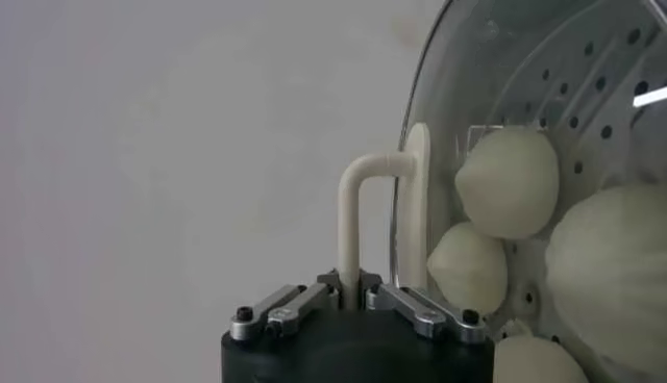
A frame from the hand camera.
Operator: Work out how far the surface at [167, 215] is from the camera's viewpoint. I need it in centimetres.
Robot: Roughly 50.7 centimetres.
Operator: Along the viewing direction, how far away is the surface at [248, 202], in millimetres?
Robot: Roughly 520 millimetres.
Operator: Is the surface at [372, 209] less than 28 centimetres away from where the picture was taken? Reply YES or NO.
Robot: NO.
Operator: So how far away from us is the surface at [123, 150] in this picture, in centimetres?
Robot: Roughly 50.7 centimetres.
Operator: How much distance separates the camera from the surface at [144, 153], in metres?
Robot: Roughly 0.510 metres.
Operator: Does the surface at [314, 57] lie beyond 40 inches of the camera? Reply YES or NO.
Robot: NO.
